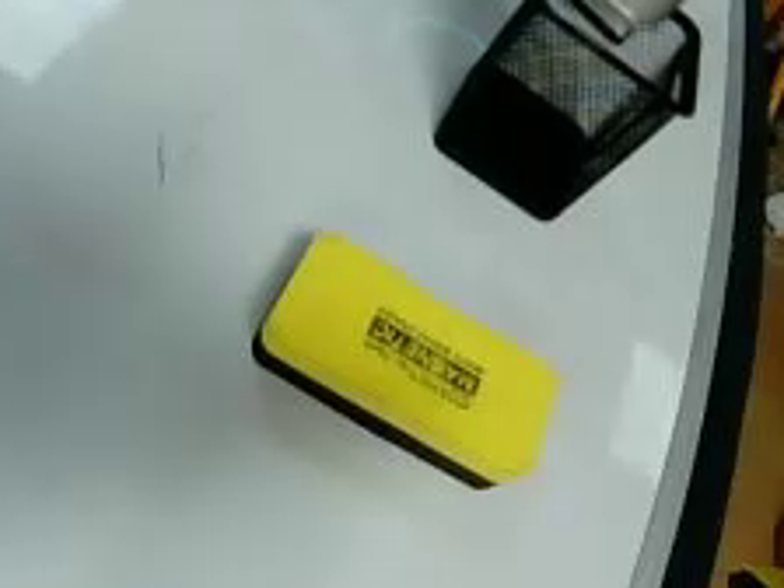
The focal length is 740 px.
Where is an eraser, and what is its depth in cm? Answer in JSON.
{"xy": [407, 358], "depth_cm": 26.7}
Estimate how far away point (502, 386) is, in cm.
27.3
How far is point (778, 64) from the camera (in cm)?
150.3
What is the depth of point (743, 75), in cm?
49.1
